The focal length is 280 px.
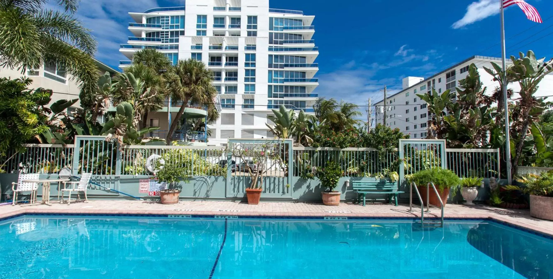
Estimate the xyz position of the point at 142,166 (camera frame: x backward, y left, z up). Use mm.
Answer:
(-10484, 5026, -1029)

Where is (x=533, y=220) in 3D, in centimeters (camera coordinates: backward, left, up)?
(-772, -709, -225)

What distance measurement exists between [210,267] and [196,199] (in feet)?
18.1

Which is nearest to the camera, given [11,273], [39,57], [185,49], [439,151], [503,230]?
[11,273]

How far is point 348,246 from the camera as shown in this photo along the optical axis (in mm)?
6434

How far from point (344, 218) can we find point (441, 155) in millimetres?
4957

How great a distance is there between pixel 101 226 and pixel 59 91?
39.8ft

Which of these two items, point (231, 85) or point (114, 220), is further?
point (231, 85)

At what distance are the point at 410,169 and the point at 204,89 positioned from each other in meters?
14.9

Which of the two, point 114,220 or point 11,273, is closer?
point 11,273

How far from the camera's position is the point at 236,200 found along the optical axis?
405 inches

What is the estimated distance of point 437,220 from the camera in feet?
26.6

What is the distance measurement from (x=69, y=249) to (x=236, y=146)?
18.2ft

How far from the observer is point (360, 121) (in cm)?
3019

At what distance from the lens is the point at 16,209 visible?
8359mm

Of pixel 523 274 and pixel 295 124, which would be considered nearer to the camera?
pixel 523 274

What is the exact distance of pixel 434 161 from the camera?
1055cm

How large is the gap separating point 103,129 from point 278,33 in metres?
41.8

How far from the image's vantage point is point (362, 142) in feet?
34.8

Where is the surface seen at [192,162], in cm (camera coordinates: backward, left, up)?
(-1038, 312, -85)

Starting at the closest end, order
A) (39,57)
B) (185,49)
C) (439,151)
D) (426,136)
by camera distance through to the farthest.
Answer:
(39,57) < (439,151) < (426,136) < (185,49)

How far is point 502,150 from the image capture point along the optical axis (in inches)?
423

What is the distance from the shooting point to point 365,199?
10.0 metres
